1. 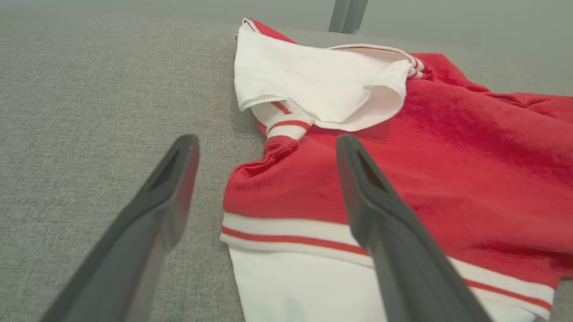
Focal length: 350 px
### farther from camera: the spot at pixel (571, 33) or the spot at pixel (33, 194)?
When the spot at pixel (571, 33) and the spot at pixel (33, 194) are compared by camera distance, the farther is the spot at pixel (571, 33).

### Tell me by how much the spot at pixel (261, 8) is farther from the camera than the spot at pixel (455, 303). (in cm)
Measured from the camera, the spot at pixel (261, 8) sits behind the spot at pixel (455, 303) by 58.8 cm.

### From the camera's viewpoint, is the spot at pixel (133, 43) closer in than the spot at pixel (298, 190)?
Nope

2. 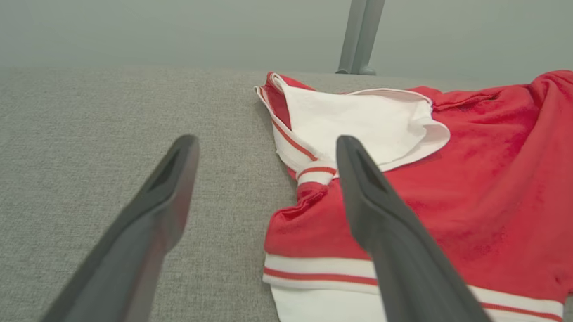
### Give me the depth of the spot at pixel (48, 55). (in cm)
In this image, the depth of the spot at pixel (48, 55) is roughly 62.5 cm.

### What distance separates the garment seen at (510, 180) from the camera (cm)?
The range from the camera to the garment seen at (510, 180) is 25.6 cm.

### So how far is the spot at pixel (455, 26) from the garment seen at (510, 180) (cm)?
The spot at pixel (455, 26) and the garment seen at (510, 180) are 55.3 cm apart.

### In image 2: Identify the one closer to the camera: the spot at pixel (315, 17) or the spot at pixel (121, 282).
In the comparison between the spot at pixel (315, 17) and the spot at pixel (121, 282), the closer to the camera is the spot at pixel (121, 282).

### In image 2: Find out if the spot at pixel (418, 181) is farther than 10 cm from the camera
Yep

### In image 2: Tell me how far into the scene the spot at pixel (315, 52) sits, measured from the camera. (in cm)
The spot at pixel (315, 52) appears at a camera distance of 72.3 cm.

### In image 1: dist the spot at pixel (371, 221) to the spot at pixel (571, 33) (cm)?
Straight-line distance, the spot at pixel (371, 221) to the spot at pixel (571, 33): 93.2 cm.

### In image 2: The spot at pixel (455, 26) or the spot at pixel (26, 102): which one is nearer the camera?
Looking at the spot at pixel (455, 26) and the spot at pixel (26, 102), the camera sits closer to the spot at pixel (26, 102).

